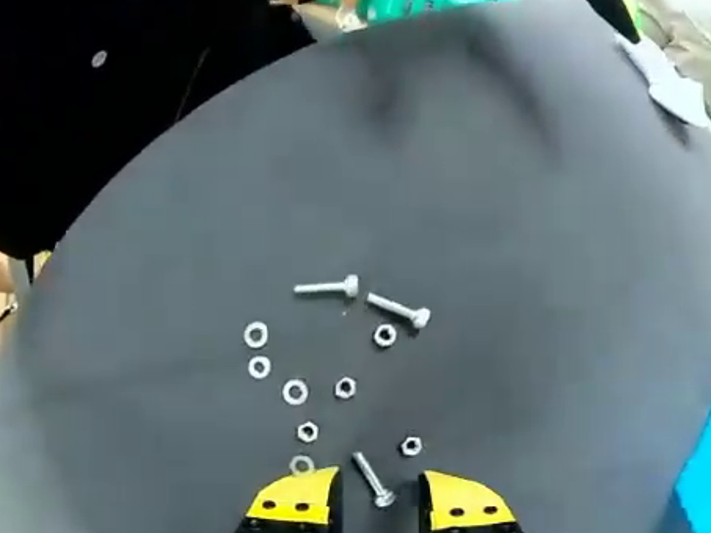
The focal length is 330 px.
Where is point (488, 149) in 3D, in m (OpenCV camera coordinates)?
(0.067, -0.063, 0.155)

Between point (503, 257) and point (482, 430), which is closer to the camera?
point (482, 430)

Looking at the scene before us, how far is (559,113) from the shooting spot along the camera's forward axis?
169mm

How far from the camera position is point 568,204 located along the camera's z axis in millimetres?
149

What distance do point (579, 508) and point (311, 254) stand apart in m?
0.183

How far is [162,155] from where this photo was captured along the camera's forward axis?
149 millimetres

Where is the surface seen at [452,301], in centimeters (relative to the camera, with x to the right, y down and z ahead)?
(4.0, 1.4, 13.2)

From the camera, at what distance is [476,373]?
124mm

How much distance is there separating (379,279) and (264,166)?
0.075m

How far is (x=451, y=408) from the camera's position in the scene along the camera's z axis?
0.393 ft

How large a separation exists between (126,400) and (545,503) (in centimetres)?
20.2

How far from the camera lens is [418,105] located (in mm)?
161

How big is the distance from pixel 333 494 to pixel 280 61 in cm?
21.5

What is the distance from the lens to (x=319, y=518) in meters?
0.067

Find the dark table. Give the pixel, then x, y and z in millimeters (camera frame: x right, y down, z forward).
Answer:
(493,196), at (65, -35, 147)

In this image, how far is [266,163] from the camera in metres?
0.147
